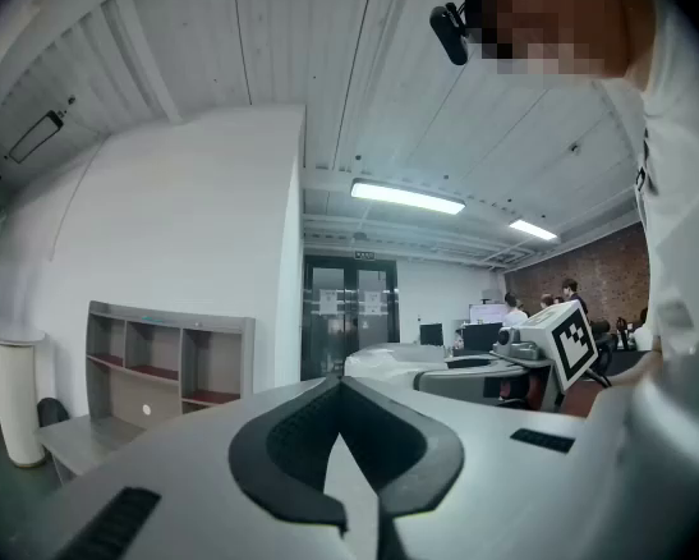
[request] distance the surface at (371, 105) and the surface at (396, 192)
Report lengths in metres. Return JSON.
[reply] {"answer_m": 0.756}
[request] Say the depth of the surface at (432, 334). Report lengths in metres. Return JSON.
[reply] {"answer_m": 2.937}
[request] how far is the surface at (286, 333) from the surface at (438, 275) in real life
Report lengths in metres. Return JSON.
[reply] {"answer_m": 3.841}
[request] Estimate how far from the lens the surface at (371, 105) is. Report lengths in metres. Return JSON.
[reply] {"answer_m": 1.192}
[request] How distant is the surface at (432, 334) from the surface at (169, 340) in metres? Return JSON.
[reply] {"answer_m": 3.195}
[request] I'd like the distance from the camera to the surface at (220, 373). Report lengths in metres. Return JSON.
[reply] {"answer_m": 0.669}
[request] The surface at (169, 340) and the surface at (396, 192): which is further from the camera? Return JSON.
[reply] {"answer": "surface at (396, 192)"}
